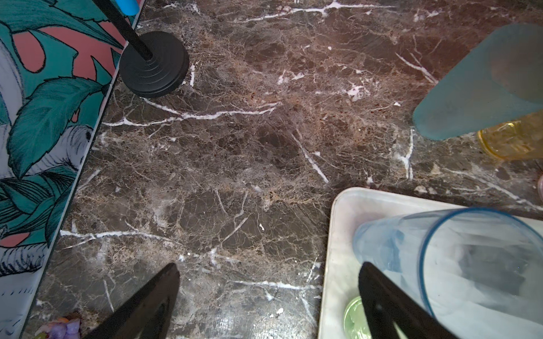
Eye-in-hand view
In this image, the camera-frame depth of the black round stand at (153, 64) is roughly 299 mm.
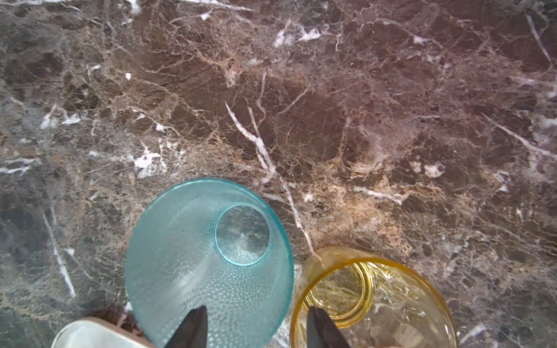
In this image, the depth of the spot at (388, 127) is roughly 229 mm.
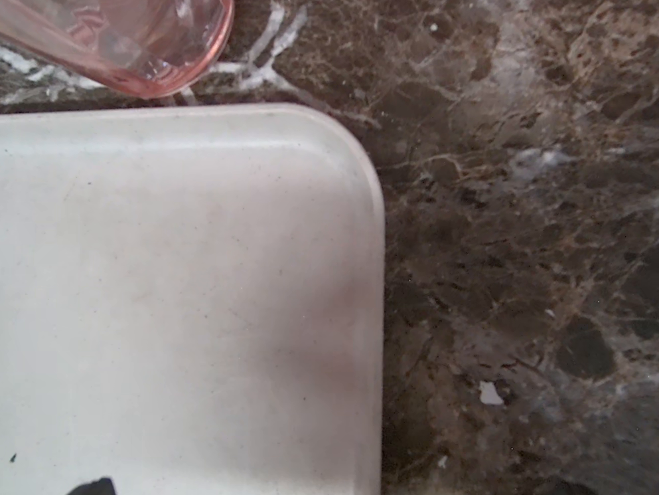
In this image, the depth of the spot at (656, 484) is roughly 127 mm.
